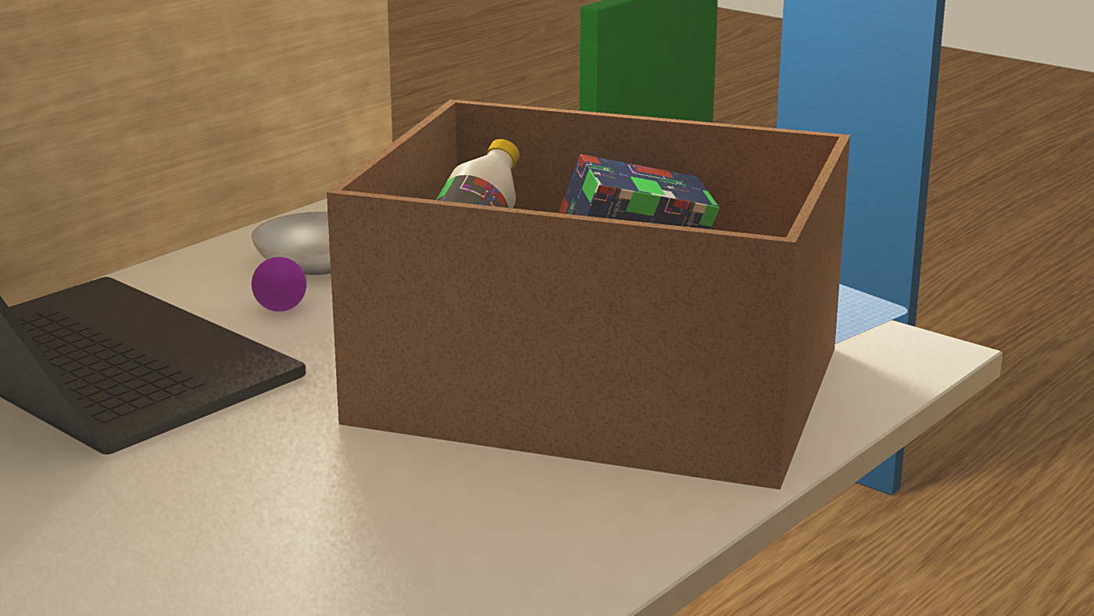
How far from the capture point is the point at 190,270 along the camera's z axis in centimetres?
187.7

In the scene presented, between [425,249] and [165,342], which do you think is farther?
[165,342]

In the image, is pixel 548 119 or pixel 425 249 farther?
pixel 548 119

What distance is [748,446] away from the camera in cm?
141.2

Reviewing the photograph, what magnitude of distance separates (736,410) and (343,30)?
2.850 feet

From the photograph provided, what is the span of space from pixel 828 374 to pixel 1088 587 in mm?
1522

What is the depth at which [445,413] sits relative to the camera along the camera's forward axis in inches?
58.68

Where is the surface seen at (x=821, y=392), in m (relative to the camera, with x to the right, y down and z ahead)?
(0.257, 0.079, 1.591)

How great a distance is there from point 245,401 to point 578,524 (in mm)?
378

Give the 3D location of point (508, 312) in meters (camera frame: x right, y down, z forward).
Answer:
(-0.033, 0.004, 1.434)

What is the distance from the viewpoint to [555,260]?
4.600ft

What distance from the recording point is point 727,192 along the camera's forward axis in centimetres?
164.6

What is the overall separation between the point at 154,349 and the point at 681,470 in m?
0.546

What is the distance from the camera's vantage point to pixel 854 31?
9.764ft

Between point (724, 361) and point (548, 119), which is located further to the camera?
point (548, 119)

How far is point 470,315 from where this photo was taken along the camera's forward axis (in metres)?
1.446

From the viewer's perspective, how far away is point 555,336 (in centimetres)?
142.9
